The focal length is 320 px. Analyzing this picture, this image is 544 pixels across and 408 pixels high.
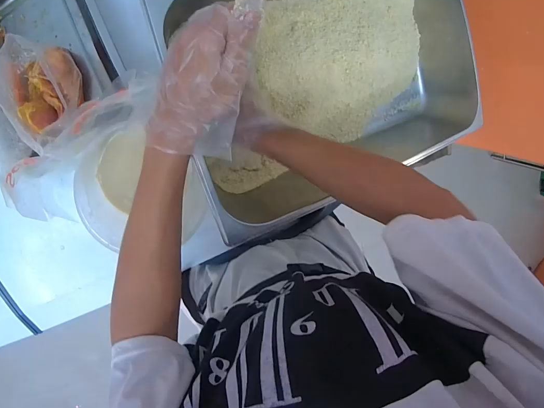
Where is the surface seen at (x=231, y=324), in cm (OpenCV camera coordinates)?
(-4.9, 14.7, 36.4)

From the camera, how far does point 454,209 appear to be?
0.281 m

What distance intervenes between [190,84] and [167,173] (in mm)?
84

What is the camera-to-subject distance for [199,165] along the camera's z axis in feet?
1.150

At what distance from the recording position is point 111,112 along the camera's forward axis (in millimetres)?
340

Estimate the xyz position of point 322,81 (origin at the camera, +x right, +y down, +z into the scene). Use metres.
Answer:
(0.079, -0.188, 0.458)

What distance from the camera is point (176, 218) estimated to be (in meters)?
0.302

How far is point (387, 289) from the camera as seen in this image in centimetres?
32.1

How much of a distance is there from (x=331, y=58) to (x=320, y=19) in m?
0.072

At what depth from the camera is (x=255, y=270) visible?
1.608 feet

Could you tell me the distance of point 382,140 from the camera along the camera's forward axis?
563 millimetres

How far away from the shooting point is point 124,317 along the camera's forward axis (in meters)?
0.284

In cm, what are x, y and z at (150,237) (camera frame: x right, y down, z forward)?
(-11.4, 3.2, 28.3)

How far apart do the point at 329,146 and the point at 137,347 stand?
292mm

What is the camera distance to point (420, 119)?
0.624 meters

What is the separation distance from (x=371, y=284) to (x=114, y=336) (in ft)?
0.959
